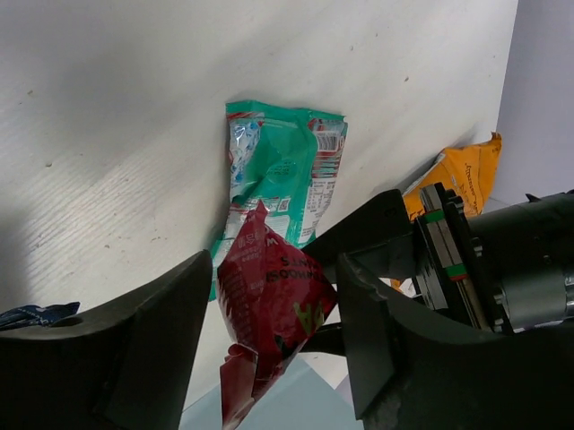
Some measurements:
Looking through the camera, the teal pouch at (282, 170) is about 0.270m away.
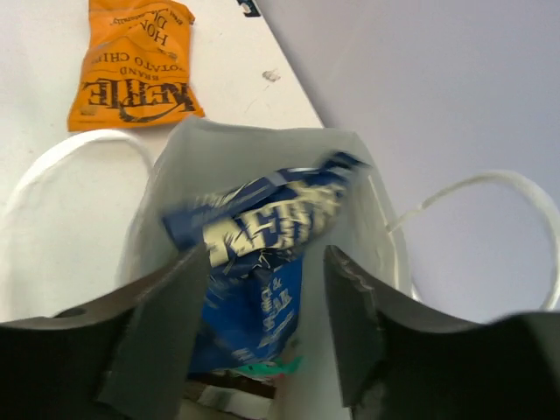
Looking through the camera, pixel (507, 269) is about 0.389m away.
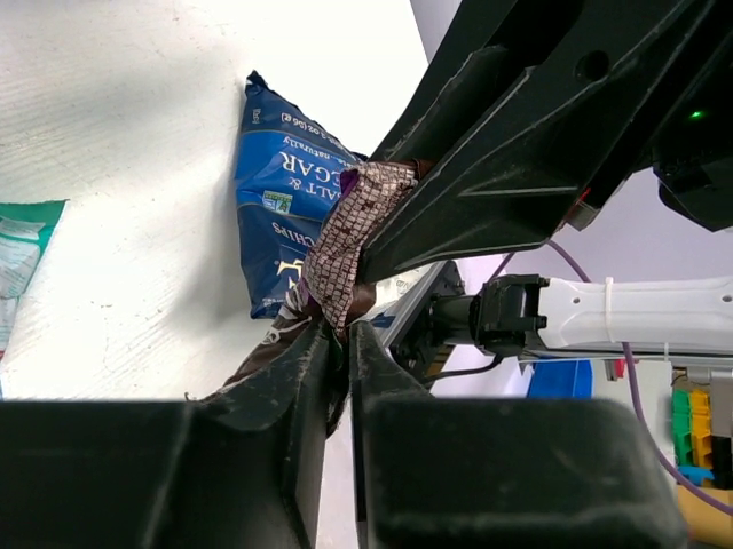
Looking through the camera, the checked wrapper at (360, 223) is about 0.126m away.
